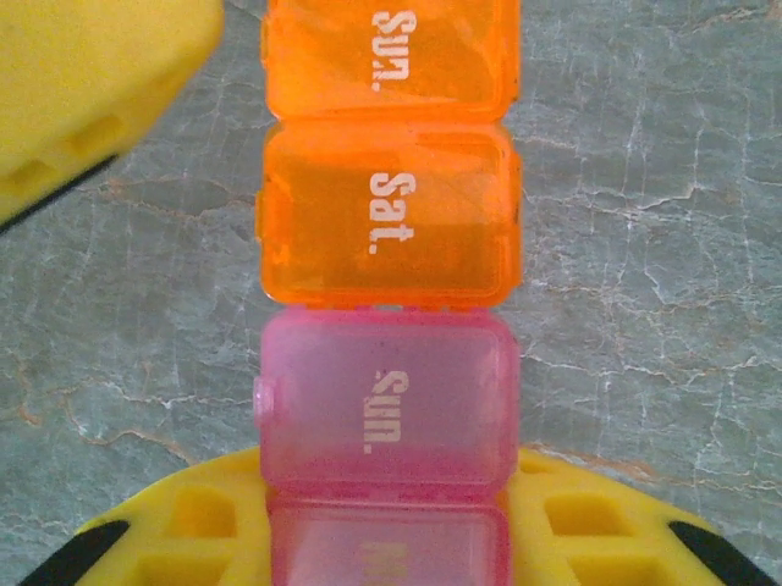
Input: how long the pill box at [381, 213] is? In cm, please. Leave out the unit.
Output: 4.0
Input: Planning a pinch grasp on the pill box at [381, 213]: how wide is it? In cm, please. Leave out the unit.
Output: 2.7
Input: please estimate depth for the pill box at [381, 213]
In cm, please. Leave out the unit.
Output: 7.2
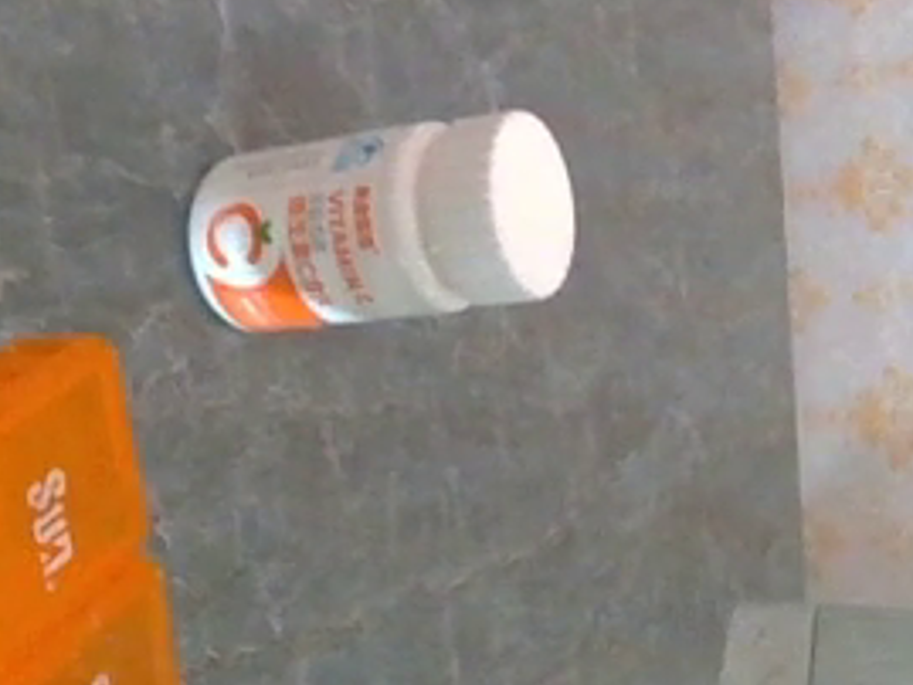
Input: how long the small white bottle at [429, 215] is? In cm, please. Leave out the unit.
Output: 9.0
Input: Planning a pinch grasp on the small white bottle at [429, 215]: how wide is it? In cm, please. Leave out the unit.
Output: 4.1
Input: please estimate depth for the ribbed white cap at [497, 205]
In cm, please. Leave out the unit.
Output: 27.4
